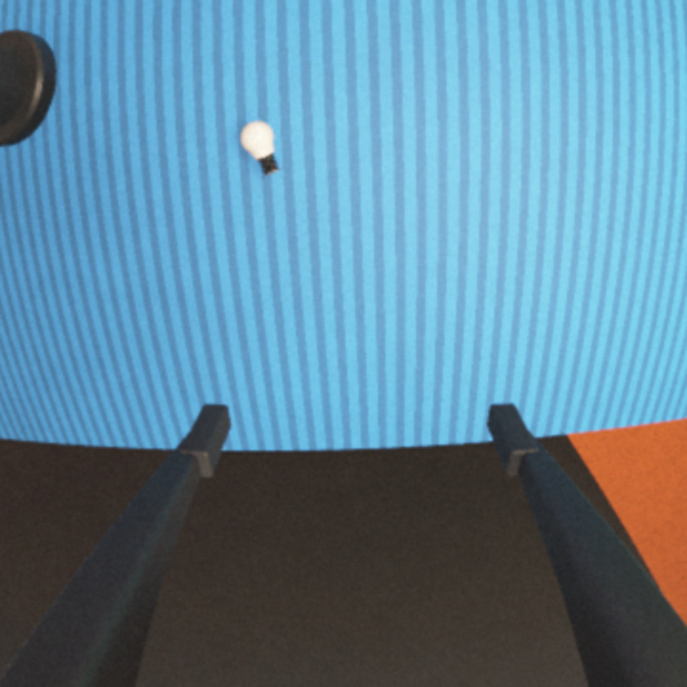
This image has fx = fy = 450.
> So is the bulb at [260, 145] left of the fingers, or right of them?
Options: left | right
left
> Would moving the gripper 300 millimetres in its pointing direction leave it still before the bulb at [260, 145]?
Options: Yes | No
No
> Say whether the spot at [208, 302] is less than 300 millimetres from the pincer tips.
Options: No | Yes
Yes
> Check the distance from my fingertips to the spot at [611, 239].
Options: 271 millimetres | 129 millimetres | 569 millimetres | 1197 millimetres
271 millimetres
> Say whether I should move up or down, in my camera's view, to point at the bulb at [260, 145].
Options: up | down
up
